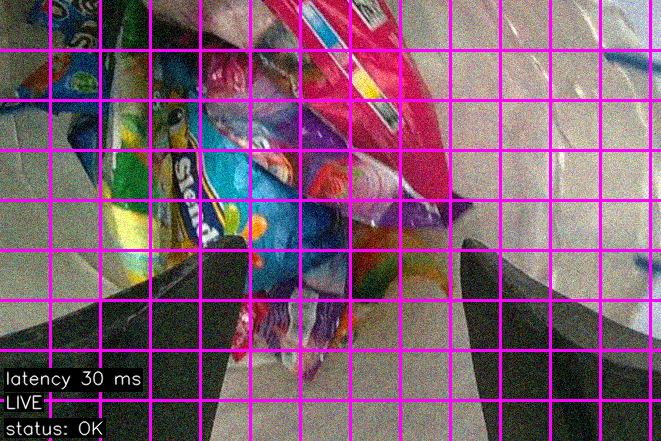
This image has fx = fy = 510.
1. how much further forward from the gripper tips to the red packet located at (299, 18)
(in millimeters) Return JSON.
{"answer_mm": 71}
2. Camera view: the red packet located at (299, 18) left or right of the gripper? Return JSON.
{"answer": "left"}
